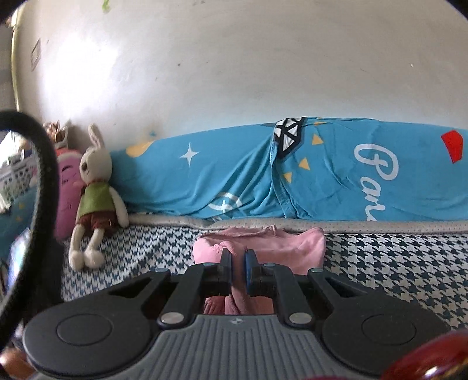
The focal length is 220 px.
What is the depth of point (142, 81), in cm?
48.9
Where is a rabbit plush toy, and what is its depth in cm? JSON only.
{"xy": [94, 193], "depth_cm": 46.3}
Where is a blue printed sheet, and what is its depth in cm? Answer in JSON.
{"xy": [336, 175], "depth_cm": 33.3}
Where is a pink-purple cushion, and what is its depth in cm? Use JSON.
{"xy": [67, 187], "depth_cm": 49.7}
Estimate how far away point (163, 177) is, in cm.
47.9
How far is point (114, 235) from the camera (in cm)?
46.0
